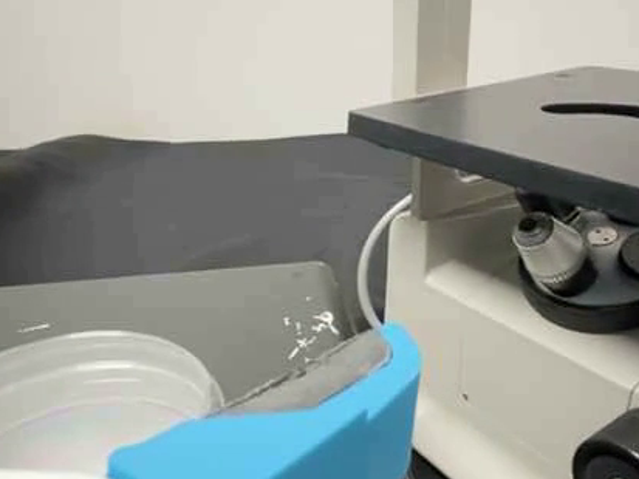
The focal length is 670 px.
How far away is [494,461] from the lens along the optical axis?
319 millimetres

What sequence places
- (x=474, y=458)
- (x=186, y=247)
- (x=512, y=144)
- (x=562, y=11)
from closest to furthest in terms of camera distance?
(x=512, y=144), (x=474, y=458), (x=186, y=247), (x=562, y=11)

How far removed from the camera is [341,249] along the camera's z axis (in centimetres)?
60.0

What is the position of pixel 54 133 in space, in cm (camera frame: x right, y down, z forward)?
(-40.2, -16.1, 103.5)

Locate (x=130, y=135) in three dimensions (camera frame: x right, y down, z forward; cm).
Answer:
(-28.5, -15.8, 102.6)

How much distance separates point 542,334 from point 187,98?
801mm

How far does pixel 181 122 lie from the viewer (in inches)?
39.74

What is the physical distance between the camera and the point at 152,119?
1011 millimetres

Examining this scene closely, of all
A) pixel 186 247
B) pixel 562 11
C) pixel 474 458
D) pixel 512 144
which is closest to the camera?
pixel 512 144

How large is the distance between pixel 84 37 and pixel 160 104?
0.441 feet

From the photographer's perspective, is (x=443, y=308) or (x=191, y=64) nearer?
(x=443, y=308)

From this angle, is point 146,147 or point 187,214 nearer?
point 187,214

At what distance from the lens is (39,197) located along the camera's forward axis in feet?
2.46

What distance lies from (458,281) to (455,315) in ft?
0.06

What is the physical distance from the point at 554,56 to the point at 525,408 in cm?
70.6

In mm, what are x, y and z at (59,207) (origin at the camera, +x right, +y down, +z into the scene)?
(-286, -35, 746)

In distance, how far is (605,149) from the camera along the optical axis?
0.775ft

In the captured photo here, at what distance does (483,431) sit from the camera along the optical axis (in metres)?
0.33

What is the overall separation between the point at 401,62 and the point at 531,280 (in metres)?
0.15

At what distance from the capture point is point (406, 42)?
36.8 cm

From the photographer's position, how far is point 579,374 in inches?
10.58

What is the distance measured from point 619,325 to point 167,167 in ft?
2.29
